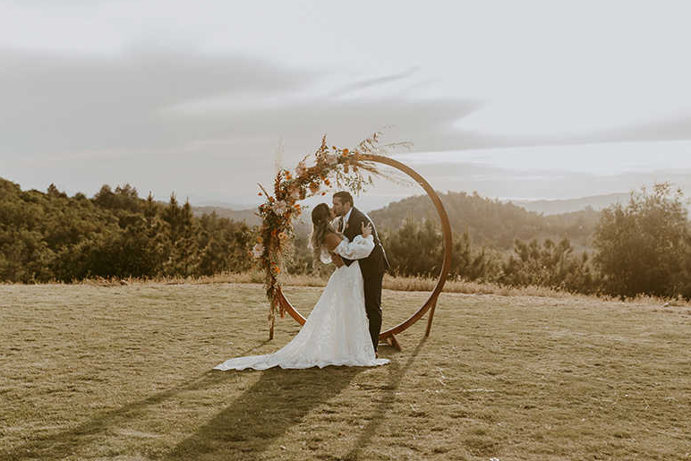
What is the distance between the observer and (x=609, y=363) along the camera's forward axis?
7580 millimetres

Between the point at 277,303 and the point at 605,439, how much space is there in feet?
17.2

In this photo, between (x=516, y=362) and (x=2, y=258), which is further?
(x=2, y=258)

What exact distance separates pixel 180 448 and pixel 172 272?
37.7m

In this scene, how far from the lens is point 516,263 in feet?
100

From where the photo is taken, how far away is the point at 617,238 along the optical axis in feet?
103

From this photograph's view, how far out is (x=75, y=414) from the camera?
5408mm

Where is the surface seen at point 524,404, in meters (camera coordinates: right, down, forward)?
(1.83, 1.78, 5.82)

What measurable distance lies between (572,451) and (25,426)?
469 cm

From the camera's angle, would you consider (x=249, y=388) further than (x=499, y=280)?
No

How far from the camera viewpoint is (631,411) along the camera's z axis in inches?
222

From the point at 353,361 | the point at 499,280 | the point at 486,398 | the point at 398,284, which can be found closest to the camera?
the point at 486,398

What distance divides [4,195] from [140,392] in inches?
2172

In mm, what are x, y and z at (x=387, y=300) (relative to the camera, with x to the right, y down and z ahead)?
(972, 1635, 13360)

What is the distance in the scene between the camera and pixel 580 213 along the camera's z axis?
78.7 m

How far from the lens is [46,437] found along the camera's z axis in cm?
481

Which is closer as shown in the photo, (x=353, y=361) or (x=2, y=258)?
(x=353, y=361)

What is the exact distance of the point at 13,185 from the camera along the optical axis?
188 ft

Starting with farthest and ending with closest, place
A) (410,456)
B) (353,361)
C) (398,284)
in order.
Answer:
(398,284)
(353,361)
(410,456)

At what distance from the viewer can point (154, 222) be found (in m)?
43.0

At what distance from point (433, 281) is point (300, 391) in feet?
38.7

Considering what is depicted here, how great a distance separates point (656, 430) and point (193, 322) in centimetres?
757

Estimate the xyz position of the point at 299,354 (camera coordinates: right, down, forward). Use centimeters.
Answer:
(-62, 167, 766)
